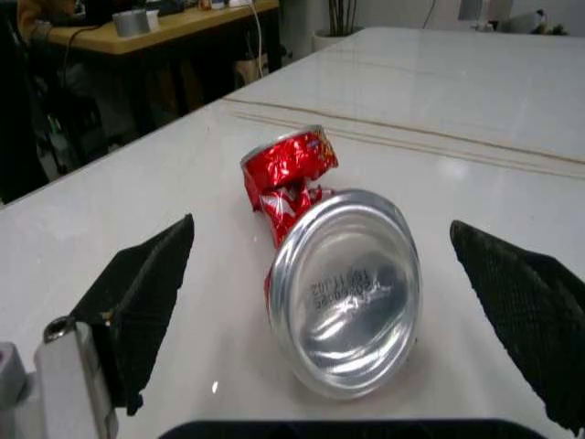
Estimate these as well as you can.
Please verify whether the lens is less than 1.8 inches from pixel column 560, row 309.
no
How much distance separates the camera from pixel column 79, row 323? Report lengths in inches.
Looks like 2.7 inches.
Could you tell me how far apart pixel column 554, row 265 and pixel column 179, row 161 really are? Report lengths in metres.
~0.245 metres
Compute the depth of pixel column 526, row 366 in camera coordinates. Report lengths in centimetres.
Around 8.3 centimetres.
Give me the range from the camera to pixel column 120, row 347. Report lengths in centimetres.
About 7.1 centimetres.
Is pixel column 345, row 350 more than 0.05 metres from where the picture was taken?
yes
